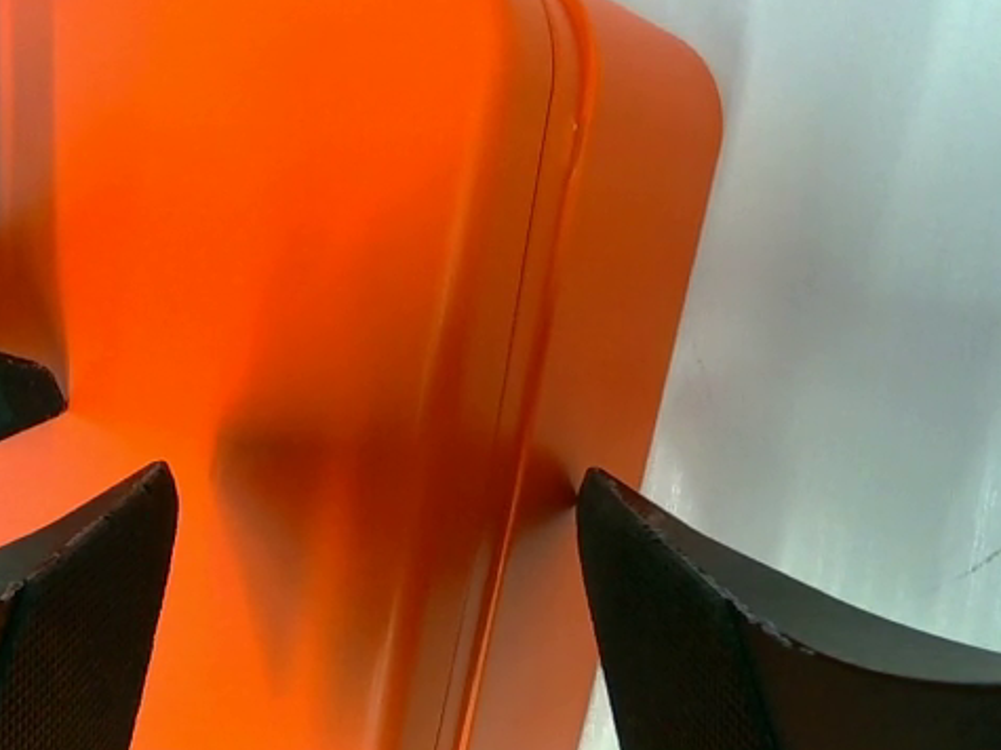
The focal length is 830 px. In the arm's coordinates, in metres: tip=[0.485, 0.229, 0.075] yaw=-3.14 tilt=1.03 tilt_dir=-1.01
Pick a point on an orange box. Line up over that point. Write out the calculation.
Orange box: pixel (340, 205)
Going straight down, the gripper lands at: (373, 492)
Gap right in the picture ≈ 0.009 m (measured parallel to the ground, though from here the point appears left of the landing spot)
Gap up in the picture ≈ 0.049 m
Picture right, in the arm's axes = (cos(yaw), sin(yaw)) = (cos(-3.14), sin(-3.14)) = (-1.000, -0.002)
Picture up, in the arm's axes = (-sin(yaw), cos(yaw)) = (0.002, -1.000)
Move = gap right × picture right + gap up × picture up = 0.009 × (-1.000, -0.002) + 0.049 × (0.002, -1.000) = (-0.009, -0.049) m
Target = tip + move = (0.485, 0.229) + (-0.009, -0.049) = (0.476, 0.180) m
Length of the move = √((-0.009)² + (-0.049)²) = 0.050 m
Lined up already (within 0.02 m)? 0.050 ≥ 0.02, so no
